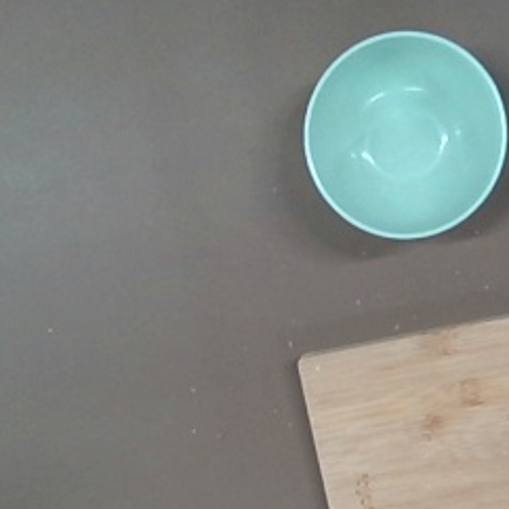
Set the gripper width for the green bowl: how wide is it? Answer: Close to 0.119 meters.
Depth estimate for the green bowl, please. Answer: That's 0.518 meters.
